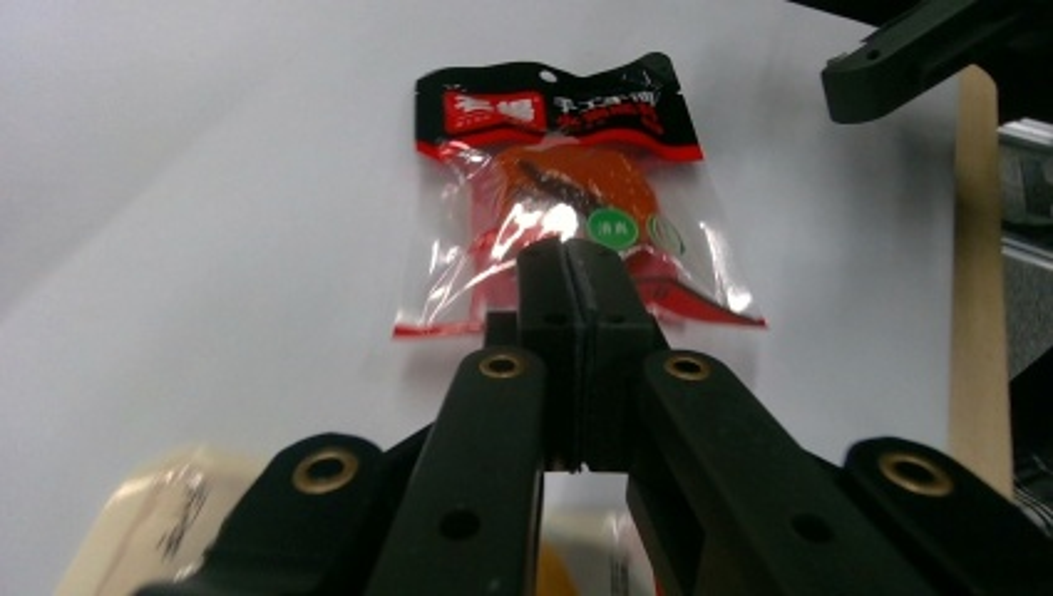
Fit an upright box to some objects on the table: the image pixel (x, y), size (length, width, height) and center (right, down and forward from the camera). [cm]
1. red snack packet: [532, 152]; [13.6, 12.2, 2.5]; [1.4, -5.2, 20.9] cm

